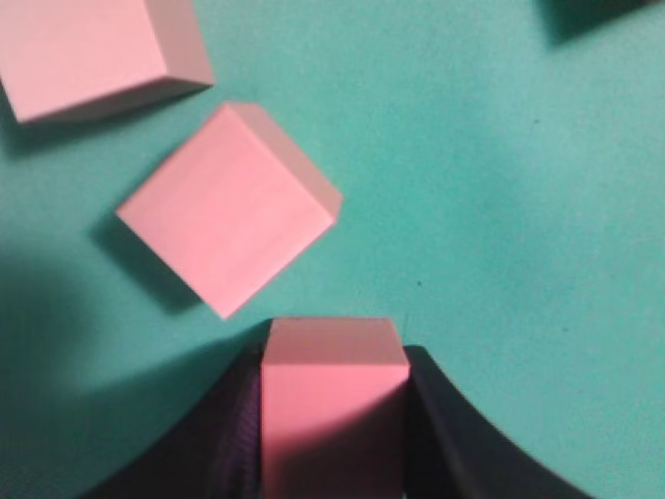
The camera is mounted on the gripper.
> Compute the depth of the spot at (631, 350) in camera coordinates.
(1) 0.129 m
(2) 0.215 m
1
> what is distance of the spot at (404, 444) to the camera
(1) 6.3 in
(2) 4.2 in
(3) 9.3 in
2
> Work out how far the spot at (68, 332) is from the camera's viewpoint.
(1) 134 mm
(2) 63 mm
1
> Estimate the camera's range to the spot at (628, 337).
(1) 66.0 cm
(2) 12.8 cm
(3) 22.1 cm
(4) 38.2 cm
2
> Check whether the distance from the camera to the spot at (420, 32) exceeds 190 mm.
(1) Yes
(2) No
2
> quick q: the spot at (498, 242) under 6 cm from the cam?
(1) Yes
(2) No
2
